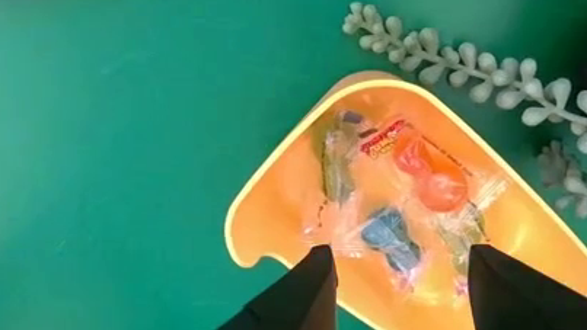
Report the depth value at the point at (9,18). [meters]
0.224

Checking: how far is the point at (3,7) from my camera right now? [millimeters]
222

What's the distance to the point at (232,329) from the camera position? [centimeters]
6.7

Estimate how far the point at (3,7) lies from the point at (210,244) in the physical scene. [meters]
0.141

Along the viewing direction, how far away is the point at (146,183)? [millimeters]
251

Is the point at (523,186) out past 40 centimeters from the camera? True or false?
false

